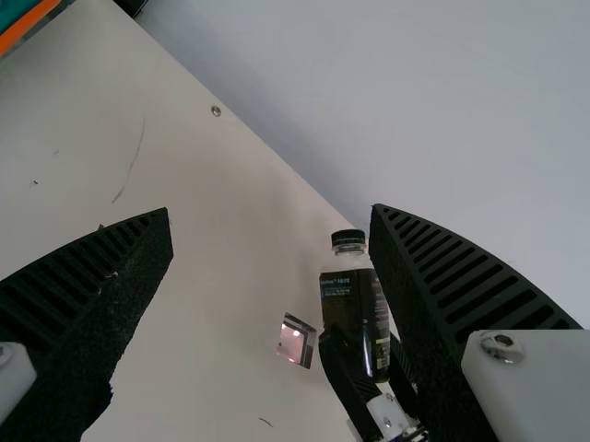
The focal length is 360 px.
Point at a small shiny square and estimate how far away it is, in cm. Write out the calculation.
Location: (297, 342)
Edge pixels: (292, 362), (301, 320)
Apparent size = √((301 - 292)² + (362 - 320)²) = 43 px
Physical size ≈ 5.2 cm
Distance from the camera = focal length · physical size / apparent size = 360 · 5.2 / 43 = 43.5 cm
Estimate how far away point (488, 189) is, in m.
0.55
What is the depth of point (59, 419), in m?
0.07
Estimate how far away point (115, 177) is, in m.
0.34
